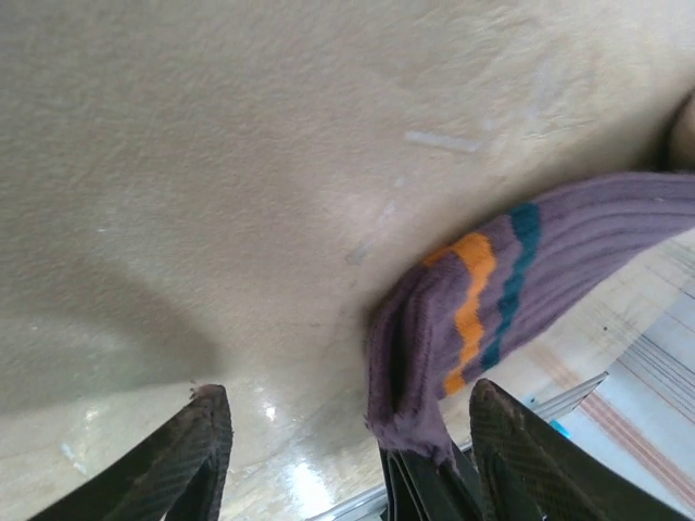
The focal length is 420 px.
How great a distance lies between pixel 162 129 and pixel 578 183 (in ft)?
0.392

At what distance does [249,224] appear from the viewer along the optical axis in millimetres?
79

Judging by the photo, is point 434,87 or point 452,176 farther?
point 452,176

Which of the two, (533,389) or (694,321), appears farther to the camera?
(694,321)

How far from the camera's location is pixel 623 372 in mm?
560

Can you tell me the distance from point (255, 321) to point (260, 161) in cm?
4.1

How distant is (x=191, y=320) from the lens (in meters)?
0.087

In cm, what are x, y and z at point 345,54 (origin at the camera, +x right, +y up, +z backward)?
(0.0, 3.3, -6.8)

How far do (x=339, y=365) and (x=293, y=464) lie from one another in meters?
0.060

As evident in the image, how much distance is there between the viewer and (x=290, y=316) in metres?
0.104

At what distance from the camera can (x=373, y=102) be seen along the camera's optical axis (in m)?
0.077

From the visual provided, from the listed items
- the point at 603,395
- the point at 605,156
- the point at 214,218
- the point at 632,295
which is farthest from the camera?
the point at 603,395

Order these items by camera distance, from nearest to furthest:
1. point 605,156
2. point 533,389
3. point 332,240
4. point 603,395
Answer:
point 332,240
point 605,156
point 533,389
point 603,395

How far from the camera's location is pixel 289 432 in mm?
146

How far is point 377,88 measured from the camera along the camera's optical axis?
0.075 meters

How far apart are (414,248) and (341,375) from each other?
52 millimetres

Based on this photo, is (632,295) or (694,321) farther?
(694,321)

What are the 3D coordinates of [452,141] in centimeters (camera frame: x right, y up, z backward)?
(2.5, 2.6, -9.5)

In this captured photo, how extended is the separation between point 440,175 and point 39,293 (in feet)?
0.271

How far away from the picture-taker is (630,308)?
35.1cm

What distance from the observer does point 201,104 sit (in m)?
0.061

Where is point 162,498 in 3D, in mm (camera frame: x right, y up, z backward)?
(-27, -36, -63)

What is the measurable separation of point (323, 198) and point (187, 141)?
30 millimetres
